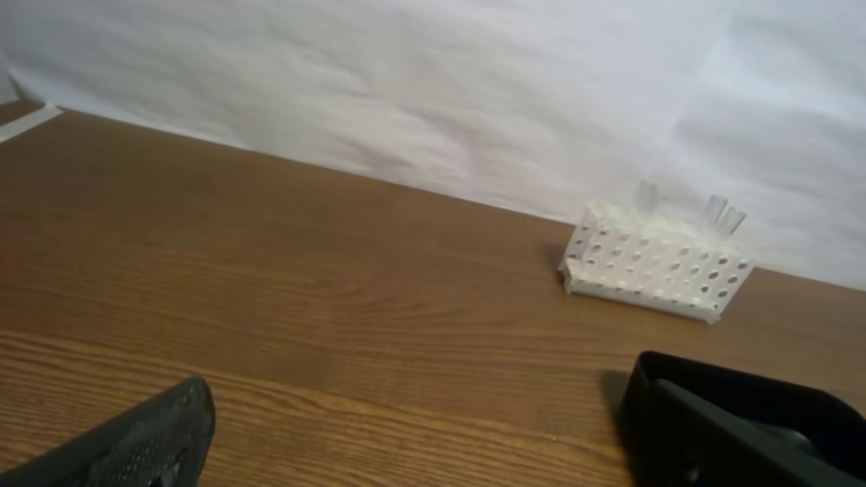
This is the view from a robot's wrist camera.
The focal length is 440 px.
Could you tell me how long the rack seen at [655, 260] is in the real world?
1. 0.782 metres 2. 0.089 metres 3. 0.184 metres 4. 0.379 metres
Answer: 3.
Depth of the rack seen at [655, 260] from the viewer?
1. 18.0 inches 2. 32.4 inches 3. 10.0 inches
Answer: 1.
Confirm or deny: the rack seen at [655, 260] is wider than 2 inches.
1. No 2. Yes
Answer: 2.
